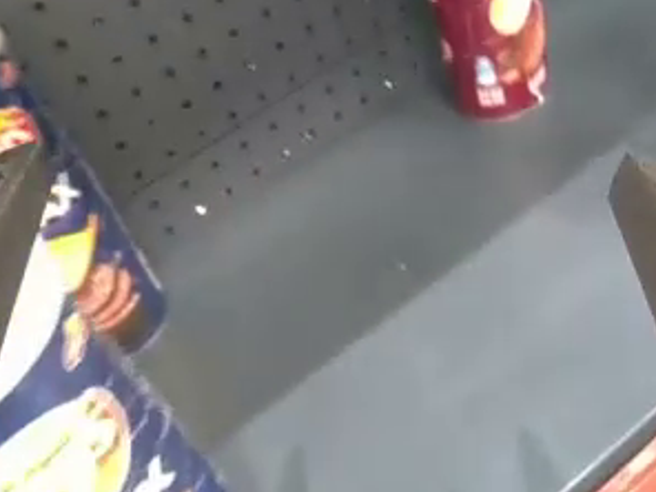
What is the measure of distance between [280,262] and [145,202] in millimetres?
96

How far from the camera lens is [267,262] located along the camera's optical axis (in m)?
0.474

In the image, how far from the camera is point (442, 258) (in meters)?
0.442

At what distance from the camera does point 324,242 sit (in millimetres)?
474

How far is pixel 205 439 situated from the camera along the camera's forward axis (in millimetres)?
393

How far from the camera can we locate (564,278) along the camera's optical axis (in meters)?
0.412

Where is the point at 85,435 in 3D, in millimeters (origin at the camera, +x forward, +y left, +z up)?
(206, 70, -55)

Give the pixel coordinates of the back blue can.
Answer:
[47,131]

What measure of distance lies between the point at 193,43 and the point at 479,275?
0.218 metres

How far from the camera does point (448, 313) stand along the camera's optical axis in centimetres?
41.4

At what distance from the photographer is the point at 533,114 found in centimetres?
51.3

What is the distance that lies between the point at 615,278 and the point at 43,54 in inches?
13.11

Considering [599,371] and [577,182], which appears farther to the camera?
[577,182]

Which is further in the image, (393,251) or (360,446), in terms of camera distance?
(393,251)

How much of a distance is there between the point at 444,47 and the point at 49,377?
362 millimetres

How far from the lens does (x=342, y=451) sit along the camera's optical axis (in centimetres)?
37.0

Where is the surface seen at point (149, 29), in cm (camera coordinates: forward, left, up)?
(40.7, 10.3, 12.5)
